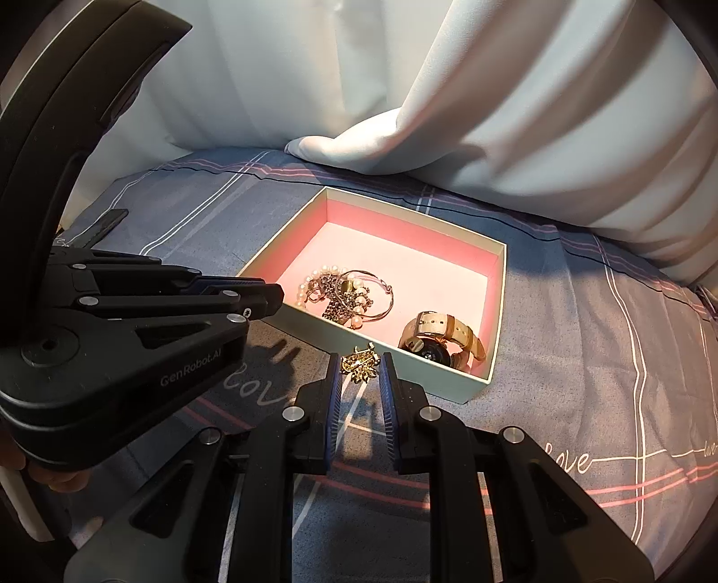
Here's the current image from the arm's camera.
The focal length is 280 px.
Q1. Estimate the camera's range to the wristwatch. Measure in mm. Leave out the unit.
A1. 171

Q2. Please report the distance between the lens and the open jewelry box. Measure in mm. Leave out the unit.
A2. 284

